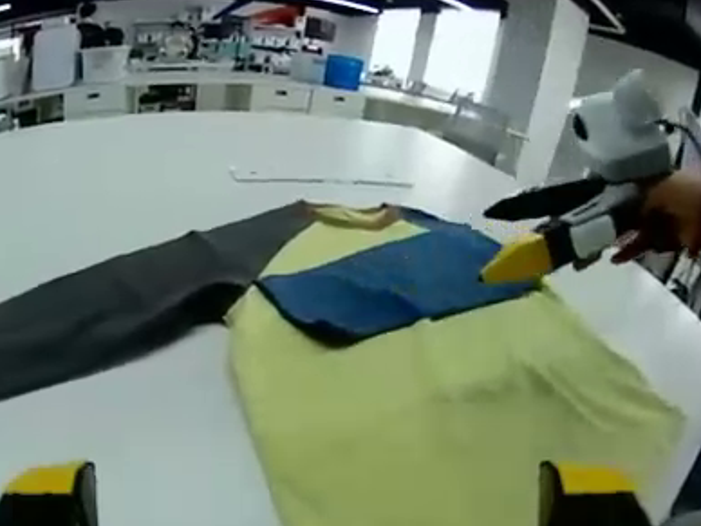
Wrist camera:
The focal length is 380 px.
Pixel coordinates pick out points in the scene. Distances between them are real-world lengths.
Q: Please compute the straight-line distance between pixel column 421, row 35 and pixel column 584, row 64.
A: Straight line: 2928 mm.
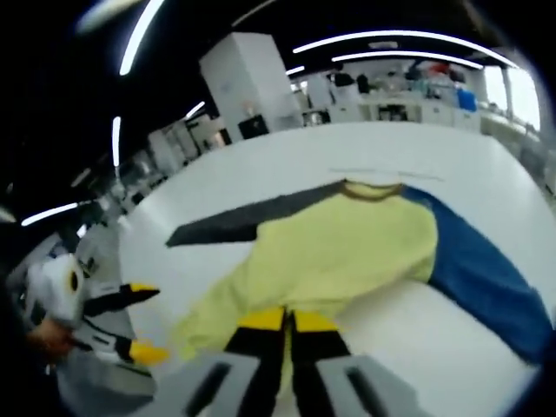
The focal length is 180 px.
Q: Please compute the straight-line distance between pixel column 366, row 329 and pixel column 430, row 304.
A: Straight line: 81 mm.
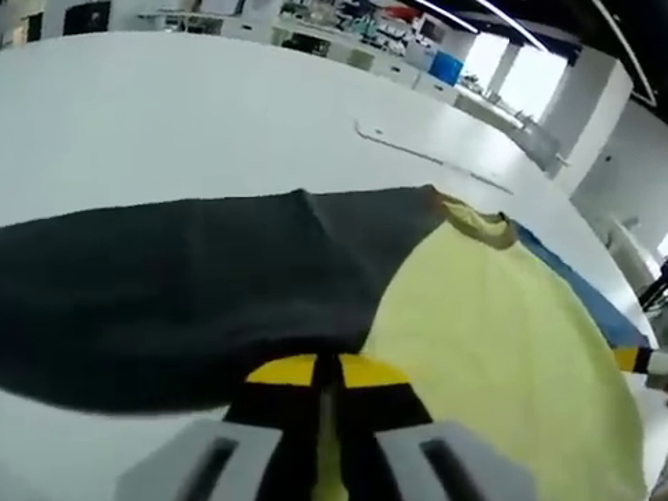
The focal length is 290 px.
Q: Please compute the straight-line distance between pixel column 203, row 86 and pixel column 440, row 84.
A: Straight line: 2301 mm.
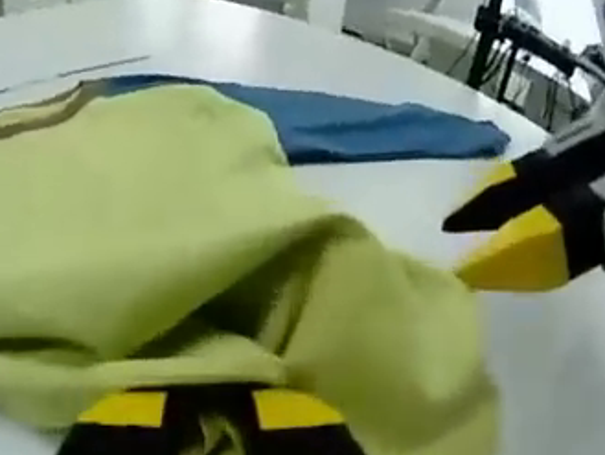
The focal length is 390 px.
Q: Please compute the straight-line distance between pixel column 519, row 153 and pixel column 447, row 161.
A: Straight line: 150 mm.
